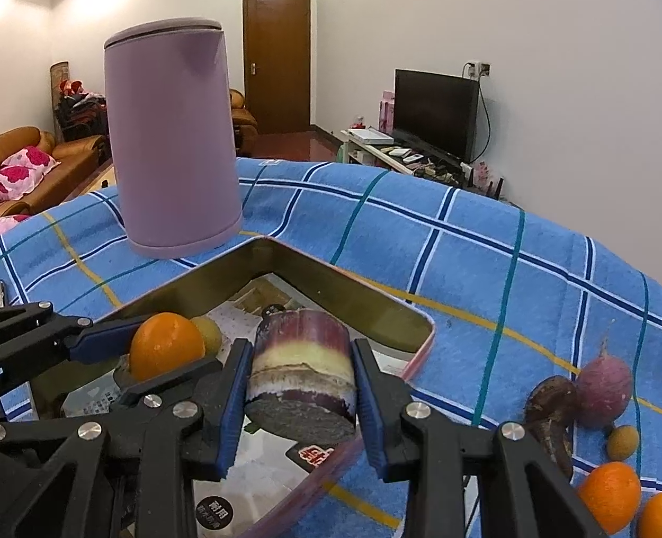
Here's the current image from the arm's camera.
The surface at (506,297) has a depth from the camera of 238 mm.
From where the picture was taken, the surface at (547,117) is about 1081 mm away.
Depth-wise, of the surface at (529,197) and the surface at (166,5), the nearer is the surface at (529,197).
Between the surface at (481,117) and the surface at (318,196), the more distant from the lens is the surface at (481,117).
